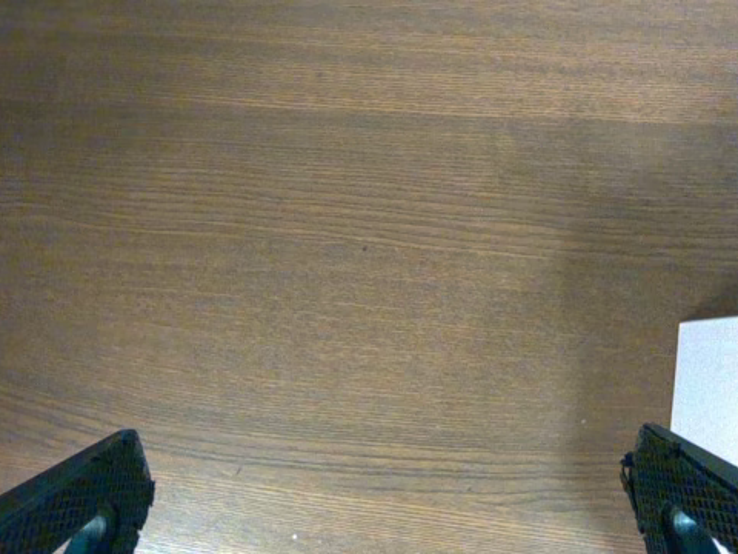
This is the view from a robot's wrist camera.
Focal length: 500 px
the surface at (628, 65) depth estimate (cm) = 36.2
the surface at (174, 287) depth estimate (cm) = 38.8
the surface at (189, 106) depth beyond the surface at (711, 476) (cm) = 34.1
distance from camera to the surface at (491, 51) (cm) = 38.0
